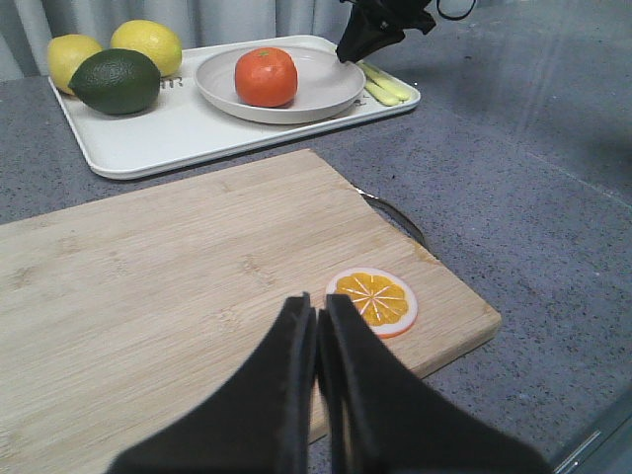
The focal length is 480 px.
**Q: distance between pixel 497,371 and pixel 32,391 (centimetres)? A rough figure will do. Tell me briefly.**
distance from pixel 497,371 to pixel 32,391 is roughly 26 cm

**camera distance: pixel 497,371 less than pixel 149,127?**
Yep.

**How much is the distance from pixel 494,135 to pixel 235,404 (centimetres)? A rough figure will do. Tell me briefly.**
The real-world distance between pixel 494,135 and pixel 235,404 is approximately 52 cm.

